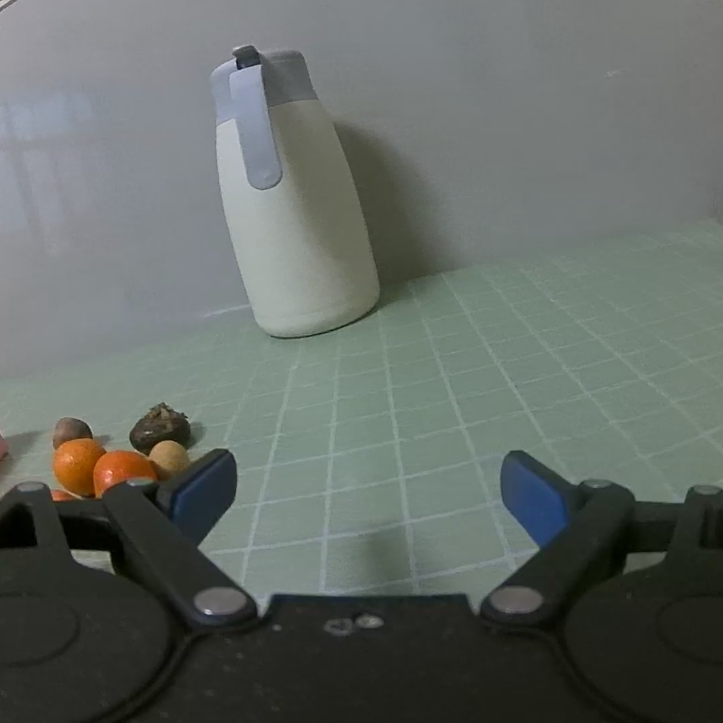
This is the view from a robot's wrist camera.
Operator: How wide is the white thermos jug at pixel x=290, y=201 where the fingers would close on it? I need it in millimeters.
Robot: About 119 mm.
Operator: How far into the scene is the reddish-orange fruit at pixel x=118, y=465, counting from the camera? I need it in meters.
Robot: About 0.234 m.
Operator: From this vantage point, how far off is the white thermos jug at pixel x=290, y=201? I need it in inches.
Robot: About 16.0 in.
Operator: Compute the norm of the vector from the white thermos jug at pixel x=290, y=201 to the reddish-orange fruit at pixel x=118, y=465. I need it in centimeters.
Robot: About 26.0 cm.
